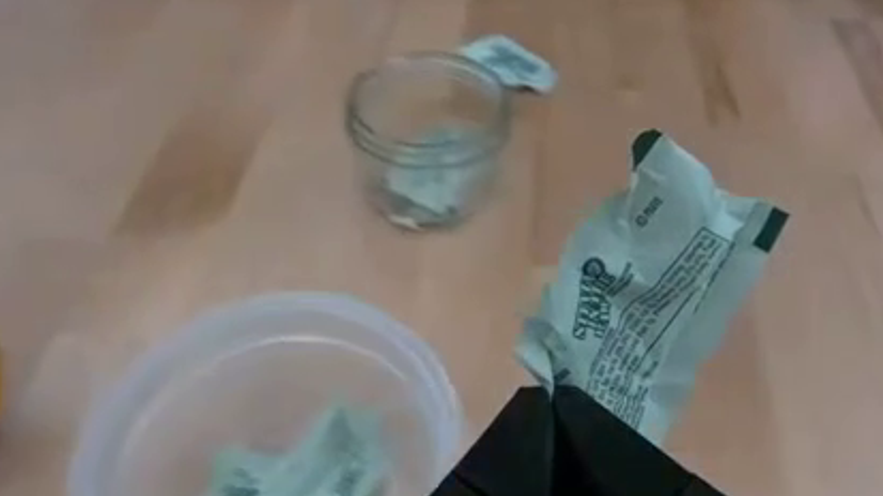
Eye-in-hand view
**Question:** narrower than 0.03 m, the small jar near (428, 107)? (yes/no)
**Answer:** no

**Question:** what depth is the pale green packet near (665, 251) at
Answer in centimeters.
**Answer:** approx. 11.3 cm

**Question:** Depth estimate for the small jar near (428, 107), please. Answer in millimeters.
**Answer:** approx. 312 mm

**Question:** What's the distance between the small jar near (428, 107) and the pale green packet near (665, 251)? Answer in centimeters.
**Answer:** approx. 21.9 cm

